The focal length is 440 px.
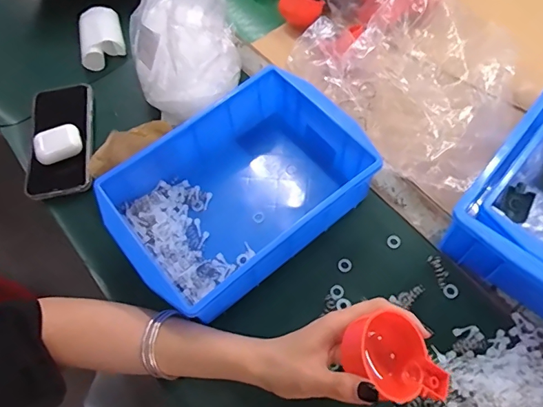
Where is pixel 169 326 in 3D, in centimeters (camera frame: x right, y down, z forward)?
(-9.0, 11.0, 39.5)

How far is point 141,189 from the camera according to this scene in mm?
481

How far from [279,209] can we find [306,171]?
0.187 feet

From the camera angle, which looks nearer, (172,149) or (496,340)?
(496,340)

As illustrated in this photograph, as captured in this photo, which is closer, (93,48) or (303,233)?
(303,233)

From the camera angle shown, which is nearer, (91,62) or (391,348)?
(391,348)

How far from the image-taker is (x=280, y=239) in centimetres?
40.2

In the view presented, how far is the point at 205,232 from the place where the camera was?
478 millimetres

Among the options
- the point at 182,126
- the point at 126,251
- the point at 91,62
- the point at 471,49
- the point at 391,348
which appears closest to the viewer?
the point at 391,348

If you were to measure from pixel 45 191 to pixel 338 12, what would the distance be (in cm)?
45.1

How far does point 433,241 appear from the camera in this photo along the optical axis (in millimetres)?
467

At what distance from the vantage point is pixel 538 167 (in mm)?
468

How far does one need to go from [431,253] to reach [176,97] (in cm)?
33.6

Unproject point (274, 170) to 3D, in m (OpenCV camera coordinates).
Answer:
(0.004, -0.038, 0.514)

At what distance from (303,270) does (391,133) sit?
0.610ft

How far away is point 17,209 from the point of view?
164.4 cm

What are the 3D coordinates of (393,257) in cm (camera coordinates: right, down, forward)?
(12.8, 5.7, 46.4)

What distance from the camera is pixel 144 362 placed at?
404mm

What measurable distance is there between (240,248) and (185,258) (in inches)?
2.33

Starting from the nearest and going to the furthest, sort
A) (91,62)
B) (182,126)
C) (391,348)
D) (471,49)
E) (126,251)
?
(391,348), (126,251), (182,126), (471,49), (91,62)

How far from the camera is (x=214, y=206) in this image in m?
0.496

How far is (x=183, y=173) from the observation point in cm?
51.6

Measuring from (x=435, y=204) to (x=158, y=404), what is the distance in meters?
0.412
